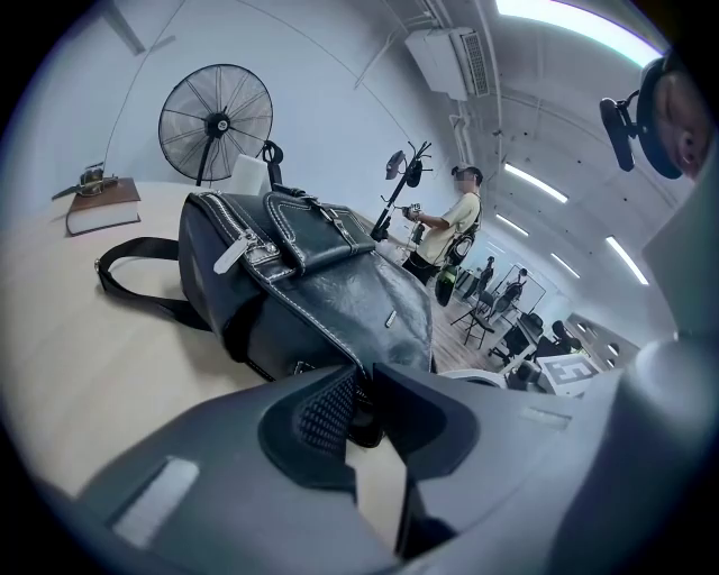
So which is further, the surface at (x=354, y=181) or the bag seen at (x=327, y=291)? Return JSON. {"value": "surface at (x=354, y=181)"}
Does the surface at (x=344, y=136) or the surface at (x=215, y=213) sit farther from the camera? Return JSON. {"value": "surface at (x=344, y=136)"}
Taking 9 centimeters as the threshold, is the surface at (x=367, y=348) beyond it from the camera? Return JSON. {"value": true}
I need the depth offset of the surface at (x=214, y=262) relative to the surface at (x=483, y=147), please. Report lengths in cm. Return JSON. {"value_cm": -213.9}
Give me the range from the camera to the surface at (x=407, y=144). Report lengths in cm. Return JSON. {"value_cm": 207.7}
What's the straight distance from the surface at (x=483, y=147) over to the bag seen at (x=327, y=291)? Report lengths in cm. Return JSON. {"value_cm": 404.6}
